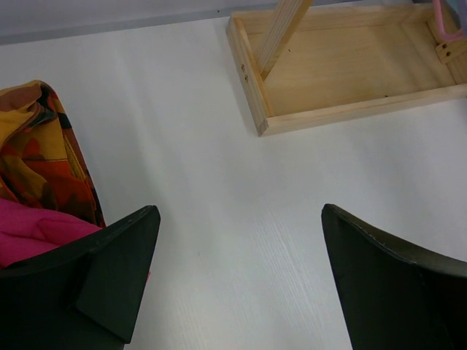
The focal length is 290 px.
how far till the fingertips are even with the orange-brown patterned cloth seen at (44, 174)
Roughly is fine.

about 0.10 m

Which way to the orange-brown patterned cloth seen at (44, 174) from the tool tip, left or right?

left

